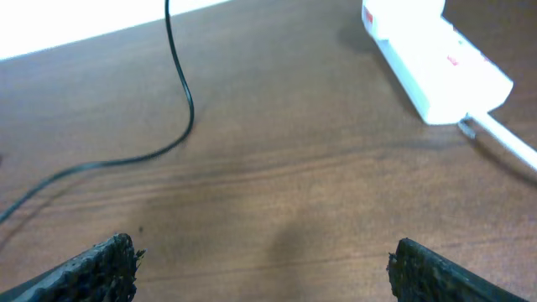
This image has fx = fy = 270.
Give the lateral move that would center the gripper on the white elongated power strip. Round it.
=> Right 15 centimeters.
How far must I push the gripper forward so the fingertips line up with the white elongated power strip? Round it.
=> About 14 centimeters.
